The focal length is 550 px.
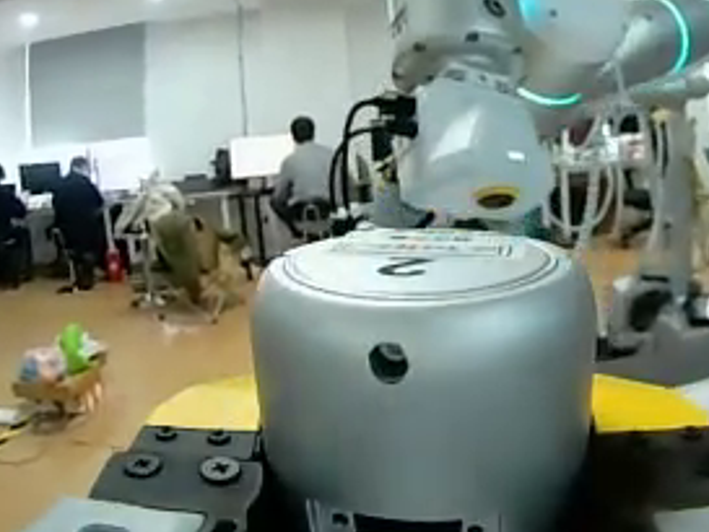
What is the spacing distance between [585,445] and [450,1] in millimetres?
311

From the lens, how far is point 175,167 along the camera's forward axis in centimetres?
487.1

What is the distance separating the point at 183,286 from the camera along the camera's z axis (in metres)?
3.636

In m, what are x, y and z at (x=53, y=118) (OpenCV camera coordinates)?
(-3.014, -1.261, 4.704)

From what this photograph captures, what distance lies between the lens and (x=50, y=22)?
13.818 ft

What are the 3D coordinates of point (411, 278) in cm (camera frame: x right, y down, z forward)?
(0.8, 0.2, 7.4)

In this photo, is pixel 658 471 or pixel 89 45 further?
pixel 89 45

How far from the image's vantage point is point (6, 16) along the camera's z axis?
381.6 centimetres

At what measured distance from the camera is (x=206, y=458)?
0.084 m

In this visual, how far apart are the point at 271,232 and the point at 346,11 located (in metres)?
2.094

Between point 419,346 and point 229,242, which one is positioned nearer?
point 419,346

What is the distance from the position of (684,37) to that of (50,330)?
3.866 meters

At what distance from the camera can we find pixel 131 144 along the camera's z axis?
4.794m

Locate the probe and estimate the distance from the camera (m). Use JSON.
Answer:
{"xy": [419, 408], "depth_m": 0.067}

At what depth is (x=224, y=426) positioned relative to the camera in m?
0.093

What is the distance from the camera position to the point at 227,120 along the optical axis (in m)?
4.781

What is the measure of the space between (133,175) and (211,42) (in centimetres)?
143.4
